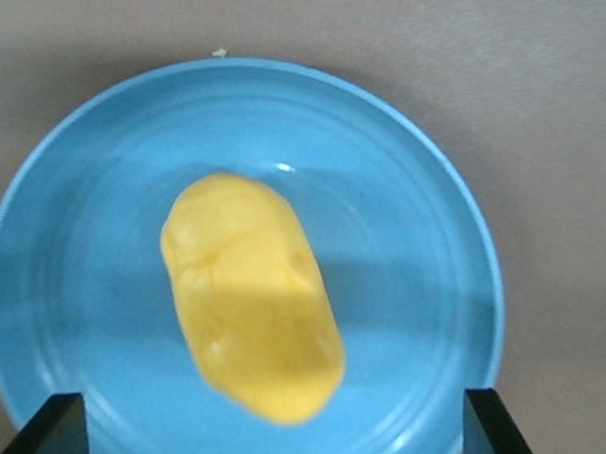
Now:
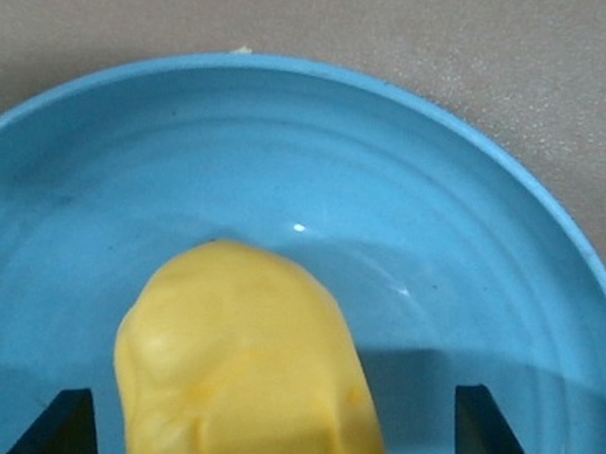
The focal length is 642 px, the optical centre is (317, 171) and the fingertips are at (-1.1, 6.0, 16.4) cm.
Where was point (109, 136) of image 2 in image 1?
[141, 115]
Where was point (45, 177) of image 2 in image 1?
[103, 145]
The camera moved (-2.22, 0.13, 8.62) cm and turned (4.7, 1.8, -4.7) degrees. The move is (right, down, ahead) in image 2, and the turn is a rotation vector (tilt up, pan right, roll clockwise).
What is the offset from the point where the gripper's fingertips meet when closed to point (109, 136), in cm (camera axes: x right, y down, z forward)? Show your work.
Same point in image 1: (141, 115)
Lens distortion: small
Without the rotation = (141, 115) rotated by (-4.7, -1.8, 4.7) degrees = (123, 152)
Disparity in y = 152 - 136 = 16 px
Pixels from centre = 152 - 171 = -19 px
Depth = (focal length * move down - pixels from centre * move ahead) / disparity = (642 * 0.13 - (-19) * 8.62) / 16 = (83.46 - (-163.78)) / 16 = 247.24 / 16 = 15.5 cm
Right of the camera = (x - centre x) * depth / focal length = (109 - 317) * 15.5 / 642 = -5.0 cm
Down from the camera = (y - centre y) * depth / focal length = (136 - 171) * 15.5 / 642 = -0.8 cm
From the fingertips = (right, down, depth) - fingertips = (-5.0, -0.8, 15.5) - (-1.1, 6.0, 16.4) = (-3.9, -6.8, -0.9) cm
Between the fingers? no
